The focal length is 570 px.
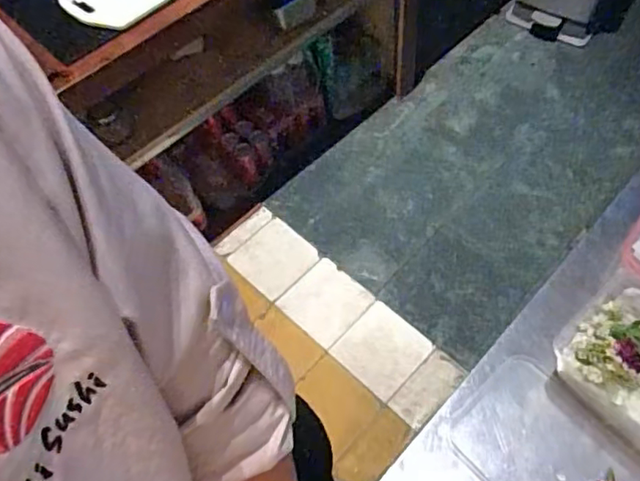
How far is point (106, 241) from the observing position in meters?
0.204

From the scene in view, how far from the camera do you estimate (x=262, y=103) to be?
1557 millimetres

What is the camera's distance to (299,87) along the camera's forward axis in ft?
5.131

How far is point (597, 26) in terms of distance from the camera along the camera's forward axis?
1826mm

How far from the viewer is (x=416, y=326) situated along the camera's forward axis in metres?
1.393

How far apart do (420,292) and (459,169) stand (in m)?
0.414

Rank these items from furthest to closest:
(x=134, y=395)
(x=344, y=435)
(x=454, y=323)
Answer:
(x=454, y=323) > (x=344, y=435) > (x=134, y=395)

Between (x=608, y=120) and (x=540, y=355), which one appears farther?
(x=608, y=120)

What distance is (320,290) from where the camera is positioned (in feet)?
4.762

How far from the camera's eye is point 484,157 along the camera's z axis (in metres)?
1.648

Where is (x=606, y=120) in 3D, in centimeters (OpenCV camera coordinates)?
(85.5, -35.8, 164.8)

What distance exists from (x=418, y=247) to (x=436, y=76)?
61.0 cm

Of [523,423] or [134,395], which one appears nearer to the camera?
[134,395]

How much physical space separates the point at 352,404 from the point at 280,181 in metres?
0.672

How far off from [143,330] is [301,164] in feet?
4.835

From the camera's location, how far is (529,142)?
5.433ft

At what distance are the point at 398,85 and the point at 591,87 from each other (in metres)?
0.591

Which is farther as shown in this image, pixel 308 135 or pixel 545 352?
pixel 308 135

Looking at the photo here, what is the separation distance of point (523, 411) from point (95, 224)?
1.511 feet

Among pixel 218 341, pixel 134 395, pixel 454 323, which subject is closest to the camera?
pixel 134 395

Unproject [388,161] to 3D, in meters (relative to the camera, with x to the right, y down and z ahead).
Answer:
(0.206, -0.231, 1.666)

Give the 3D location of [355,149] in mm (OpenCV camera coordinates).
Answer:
(108, -271, 1694)

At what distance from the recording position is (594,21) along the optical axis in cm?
182.1
